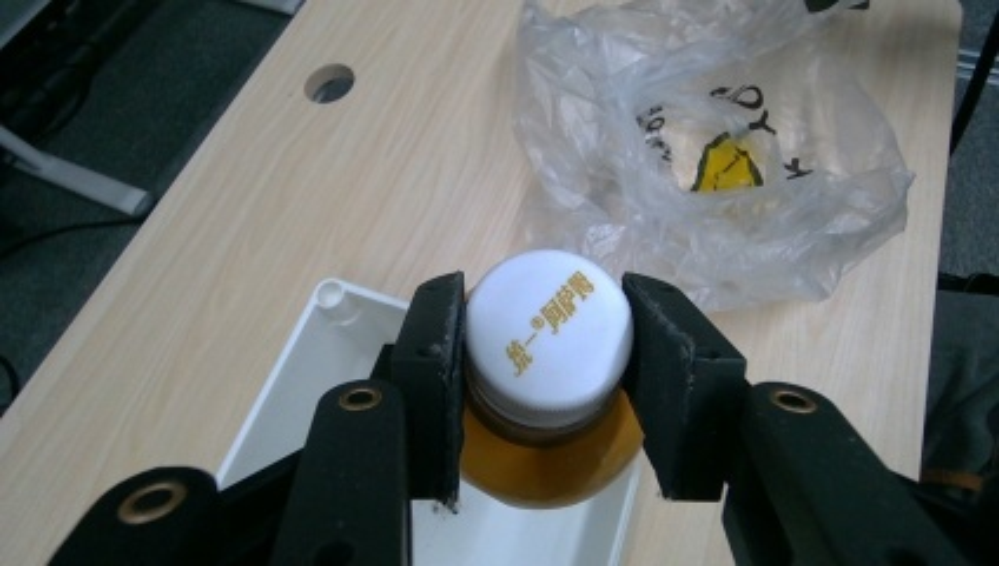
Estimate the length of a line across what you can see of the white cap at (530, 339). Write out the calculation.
True span ≈ 2.8 cm
Opposite edges: (467, 339), (630, 339)
Apparent span = 630 - 467 = 163 px
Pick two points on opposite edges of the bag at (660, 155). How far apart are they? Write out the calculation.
True span ≈ 23.0 cm
Opposite edges: (528, 155), (901, 155)
Apparent span = 901 - 528 = 373 px
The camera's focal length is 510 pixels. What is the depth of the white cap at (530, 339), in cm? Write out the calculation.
Depth = focal length × true span / apparent span = 510 × 2.8 / 163 = 8.8 cm
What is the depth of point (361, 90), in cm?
47.5
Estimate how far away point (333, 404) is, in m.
0.069
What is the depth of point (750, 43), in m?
0.431
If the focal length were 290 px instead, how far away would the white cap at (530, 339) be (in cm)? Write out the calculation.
Depth = focal length × true span / apparent span = 290 × 2.8 / 163 = 5.0 cm
